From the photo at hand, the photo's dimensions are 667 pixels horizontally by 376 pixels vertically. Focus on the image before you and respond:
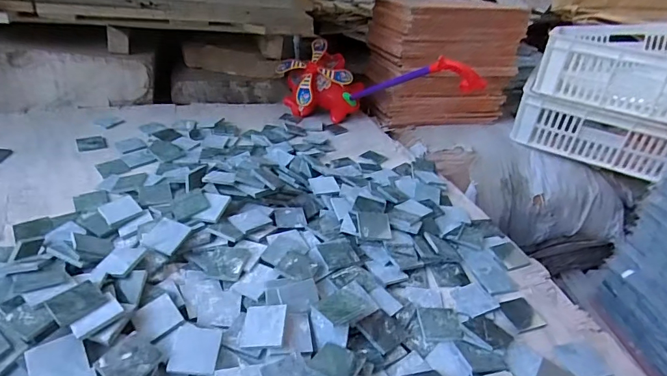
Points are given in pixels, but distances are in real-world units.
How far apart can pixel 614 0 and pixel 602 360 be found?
1.404 metres

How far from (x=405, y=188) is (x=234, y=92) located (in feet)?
2.015

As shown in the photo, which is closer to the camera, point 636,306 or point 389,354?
point 389,354

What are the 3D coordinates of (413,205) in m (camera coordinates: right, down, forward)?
(0.140, 0.031, 0.740)

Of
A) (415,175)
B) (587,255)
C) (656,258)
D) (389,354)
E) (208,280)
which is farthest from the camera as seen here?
(587,255)

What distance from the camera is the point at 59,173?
793 mm

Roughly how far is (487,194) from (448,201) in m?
0.318

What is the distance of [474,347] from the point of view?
0.508 m

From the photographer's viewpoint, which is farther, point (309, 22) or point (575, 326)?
point (309, 22)

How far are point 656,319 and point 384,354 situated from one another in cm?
88.0

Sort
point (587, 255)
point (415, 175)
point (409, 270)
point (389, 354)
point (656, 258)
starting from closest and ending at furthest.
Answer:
point (389, 354) → point (409, 270) → point (415, 175) → point (656, 258) → point (587, 255)

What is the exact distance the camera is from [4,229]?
25.77 inches

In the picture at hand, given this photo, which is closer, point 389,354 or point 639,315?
point 389,354

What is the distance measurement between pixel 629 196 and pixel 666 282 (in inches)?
12.14

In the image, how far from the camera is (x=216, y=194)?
2.150 ft

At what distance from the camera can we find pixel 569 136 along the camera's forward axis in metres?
1.107

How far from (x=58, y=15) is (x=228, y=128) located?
43.8cm

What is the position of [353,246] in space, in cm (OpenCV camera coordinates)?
(2.9, 8.5, 61.7)

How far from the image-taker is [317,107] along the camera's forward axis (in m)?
1.114

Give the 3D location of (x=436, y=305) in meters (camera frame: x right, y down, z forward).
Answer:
(0.140, 0.160, 0.576)

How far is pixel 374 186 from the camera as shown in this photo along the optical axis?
76.4cm

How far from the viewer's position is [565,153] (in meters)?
1.142

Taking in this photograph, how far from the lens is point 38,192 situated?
74.0cm
